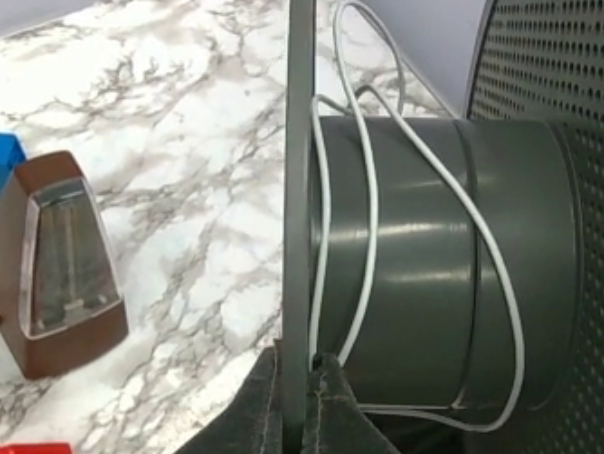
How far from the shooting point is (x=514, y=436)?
18.2 cm

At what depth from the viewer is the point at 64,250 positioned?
48.7 centimetres

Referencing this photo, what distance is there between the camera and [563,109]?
167 millimetres

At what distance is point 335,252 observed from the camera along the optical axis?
0.154 meters

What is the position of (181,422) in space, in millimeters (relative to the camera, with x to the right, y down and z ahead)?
(-103, 168, 604)

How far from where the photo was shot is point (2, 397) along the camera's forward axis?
0.569 metres

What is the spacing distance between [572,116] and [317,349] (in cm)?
7.9

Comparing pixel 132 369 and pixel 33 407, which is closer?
pixel 33 407

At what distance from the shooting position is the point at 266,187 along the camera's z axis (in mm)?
753

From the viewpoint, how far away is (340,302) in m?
0.155

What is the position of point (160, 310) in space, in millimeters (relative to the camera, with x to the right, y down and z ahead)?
(-129, 76, 649)

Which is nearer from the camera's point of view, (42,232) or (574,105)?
(574,105)

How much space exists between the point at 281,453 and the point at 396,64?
2.809 ft

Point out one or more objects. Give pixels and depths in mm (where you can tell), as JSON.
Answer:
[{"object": "clear window", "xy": [53, 266]}, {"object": "black spool", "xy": [465, 275], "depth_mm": 157}]

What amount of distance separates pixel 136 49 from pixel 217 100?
10.2 cm

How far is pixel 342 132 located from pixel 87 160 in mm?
576

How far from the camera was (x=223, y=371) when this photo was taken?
0.638 metres

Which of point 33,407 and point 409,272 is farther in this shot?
point 33,407
